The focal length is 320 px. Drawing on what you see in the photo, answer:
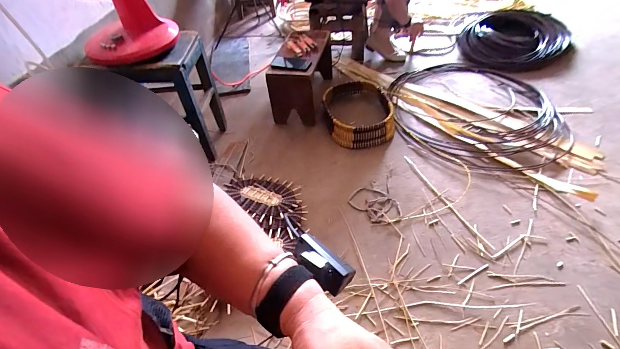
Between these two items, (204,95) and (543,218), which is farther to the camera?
(204,95)

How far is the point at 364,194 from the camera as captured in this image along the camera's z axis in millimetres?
1159

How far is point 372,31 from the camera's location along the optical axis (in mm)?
1887

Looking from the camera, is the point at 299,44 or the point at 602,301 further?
the point at 299,44

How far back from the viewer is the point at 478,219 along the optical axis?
1058 millimetres

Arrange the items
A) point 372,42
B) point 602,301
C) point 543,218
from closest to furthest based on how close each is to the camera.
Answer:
1. point 602,301
2. point 543,218
3. point 372,42

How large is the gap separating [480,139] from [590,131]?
17.92 inches

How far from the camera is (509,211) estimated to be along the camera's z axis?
1.072m

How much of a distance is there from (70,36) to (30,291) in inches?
49.38

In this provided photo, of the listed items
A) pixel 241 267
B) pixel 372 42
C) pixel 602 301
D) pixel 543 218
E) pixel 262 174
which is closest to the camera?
pixel 241 267

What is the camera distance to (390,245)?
1.013 meters

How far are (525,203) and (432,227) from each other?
342 millimetres

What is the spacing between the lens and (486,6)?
232.1 cm

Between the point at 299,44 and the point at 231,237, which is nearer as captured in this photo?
the point at 231,237

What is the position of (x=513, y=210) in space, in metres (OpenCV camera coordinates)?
(0.688, 0.122, 1.073)

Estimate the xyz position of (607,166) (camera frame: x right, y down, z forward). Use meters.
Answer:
(1.112, -0.028, 1.189)

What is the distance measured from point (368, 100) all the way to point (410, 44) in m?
0.605

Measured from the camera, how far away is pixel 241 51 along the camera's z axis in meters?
2.020

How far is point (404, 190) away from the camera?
3.791 ft

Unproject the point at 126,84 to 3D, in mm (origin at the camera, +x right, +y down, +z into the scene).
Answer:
(-664, -326, 1147)

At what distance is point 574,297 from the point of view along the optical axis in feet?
2.834

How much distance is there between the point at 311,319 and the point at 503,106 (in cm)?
152.8

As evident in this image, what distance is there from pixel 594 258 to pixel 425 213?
487 millimetres
